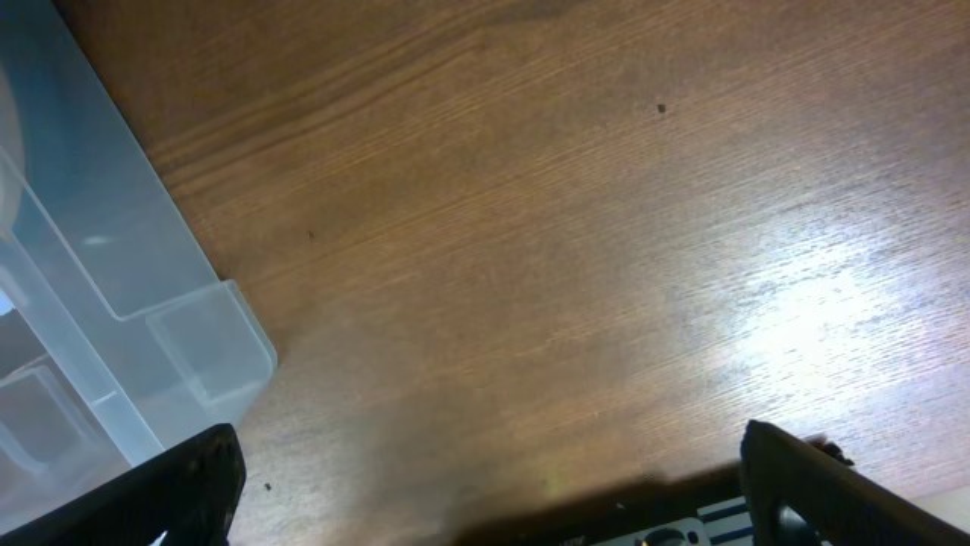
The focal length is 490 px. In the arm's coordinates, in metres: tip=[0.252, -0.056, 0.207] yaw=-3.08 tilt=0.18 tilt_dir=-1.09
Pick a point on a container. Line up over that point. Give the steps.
Container: pixel (140, 355)
Going straight down, the gripper lands at: (508, 236)
Offset right in the picture: about -0.218 m
Offset up in the picture: about -0.068 m
Picture right, in the arm's axes = (cos(yaw), sin(yaw)) = (cos(-3.08), sin(-3.08)) = (-0.998, -0.062)
Picture up, in the arm's axes = (-sin(yaw), cos(yaw)) = (0.062, -0.998)
Move = offset right * picture right + offset up * picture up = -0.218 * (-0.998, -0.062) + (-0.068) * (0.062, -0.998) = (0.213, 0.081) m
Goal = tip + move = (0.252, -0.056) + (0.213, 0.081) = (0.465, 0.025) m
Length of the move = sqrt(0.213^2 + 0.081^2) = 0.228 m
Already lined up (within 0.02 m)? 0.228 >= 0.02, so no
